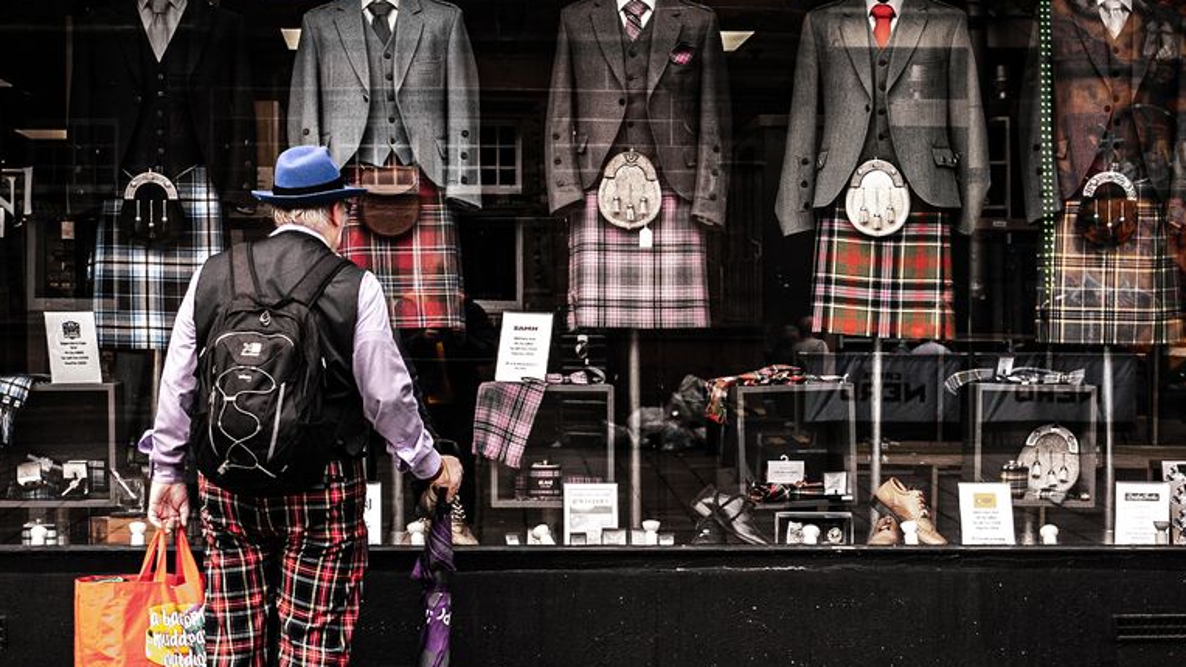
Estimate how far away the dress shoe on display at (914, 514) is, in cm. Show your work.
Endpoints: (871, 542), (947, 542)
Actual size ≈ 26.9 cm
Apparent size = 947 − 871 = 76 px
Focal length ≈ 1810 px
Depth = focal length × actual size / apparent size = 1810 × 26.9 / 76 = 640.6 cm
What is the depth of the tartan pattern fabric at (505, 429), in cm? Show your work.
Endpoints: (529, 378), (501, 464)
Actual size ≈ 32.1 cm
Apparent size = √((529 − 501)² + (464 − 378)²) = 90 px
Depth = focal length × actual size / apparent size = 1810 × 32.1 / 90 = 645.6 cm
